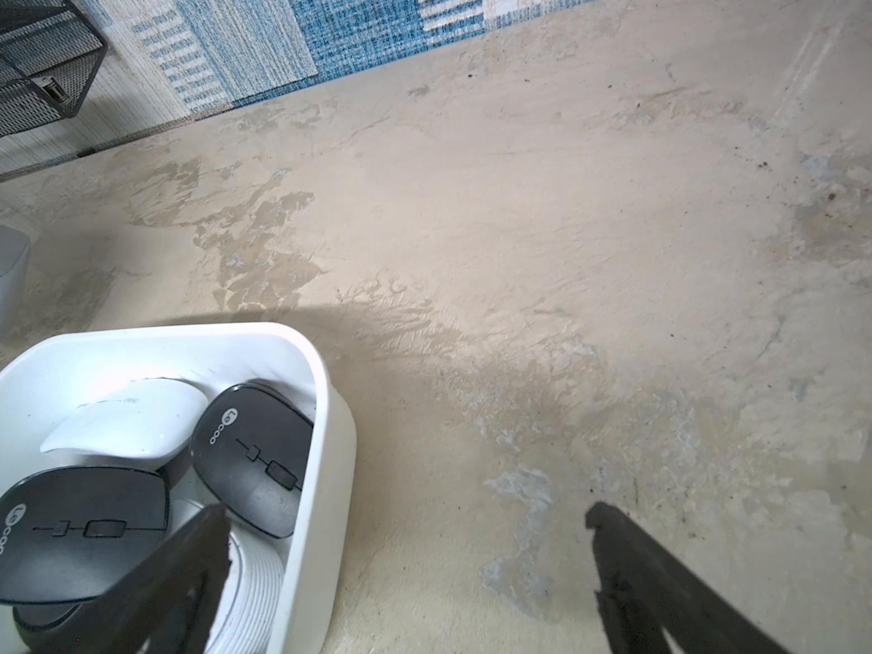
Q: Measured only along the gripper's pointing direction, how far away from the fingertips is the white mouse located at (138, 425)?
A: Approx. 11.2 cm
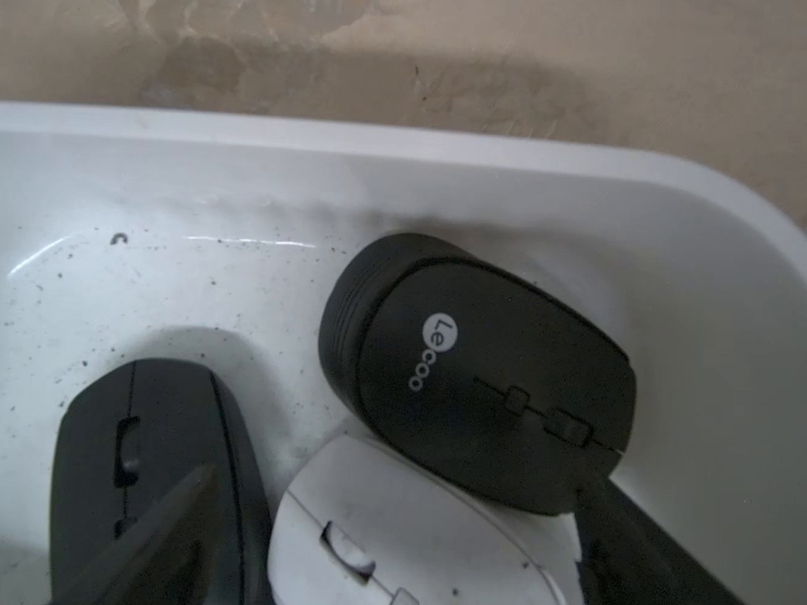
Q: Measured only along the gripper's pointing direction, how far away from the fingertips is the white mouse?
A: Approx. 0.6 cm
